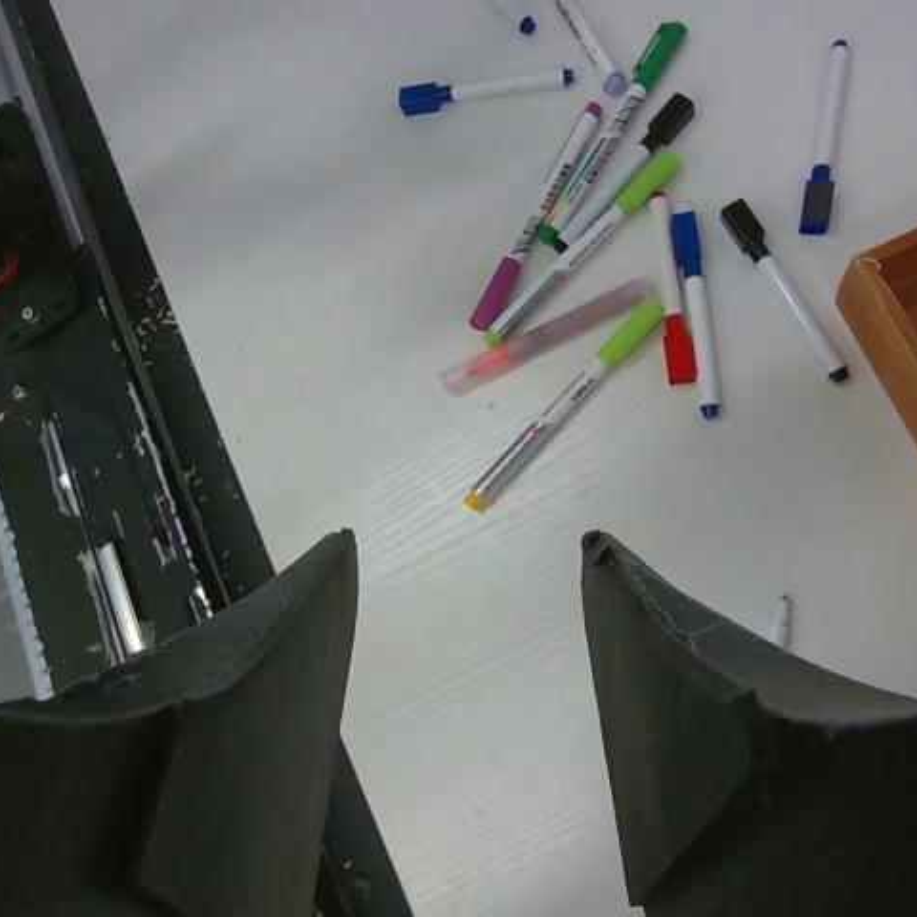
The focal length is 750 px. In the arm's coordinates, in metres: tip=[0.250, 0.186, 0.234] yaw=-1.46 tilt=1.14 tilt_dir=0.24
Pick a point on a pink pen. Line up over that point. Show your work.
Pink pen: at (491, 304)
Where the gripper would land: (601, 597)
Offset right in the picture ≈ -0.050 m
Offset up in the picture ≈ 0.155 m
Picture right, in the arm's axes = (cos(yaw), sin(yaw)) = (cos(-1.46), sin(-1.46)) = (0.111, -0.994)
Picture up, in the arm's axes = (-sin(yaw), cos(yaw)) = (0.994, 0.111)
Move = offset right × picture right + offset up × picture up = -0.050 × (0.111, -0.994) + 0.155 × (0.994, 0.111) = (0.149, 0.067) m
Goal = tip + move = (0.250, 0.186) + (0.149, 0.067) = (0.399, 0.253) m
Distance to move = √(0.149² + 0.067²) = 0.163 m
Already lined up (within 0.02 m)? 0.163 ≥ 0.02, so no
